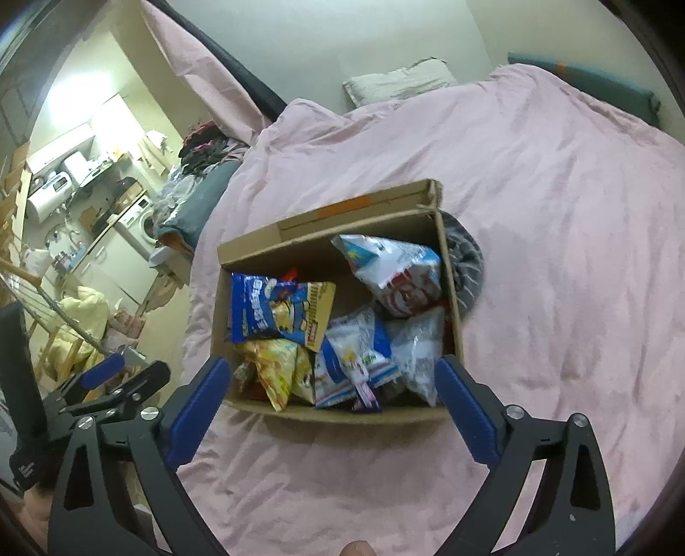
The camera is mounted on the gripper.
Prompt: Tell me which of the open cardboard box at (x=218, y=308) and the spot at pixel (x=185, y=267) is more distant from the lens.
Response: The spot at pixel (x=185, y=267) is farther.

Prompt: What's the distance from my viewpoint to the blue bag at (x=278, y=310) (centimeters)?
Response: I'd estimate 28 cm.

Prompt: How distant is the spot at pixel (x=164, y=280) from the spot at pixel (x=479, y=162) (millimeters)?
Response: It's about 2734 mm.

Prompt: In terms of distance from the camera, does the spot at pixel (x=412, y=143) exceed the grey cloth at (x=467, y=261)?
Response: Yep.

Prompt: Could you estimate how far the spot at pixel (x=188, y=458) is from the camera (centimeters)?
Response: Depth: 7 cm.

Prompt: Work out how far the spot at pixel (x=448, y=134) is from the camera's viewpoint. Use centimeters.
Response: About 59 cm from the camera.

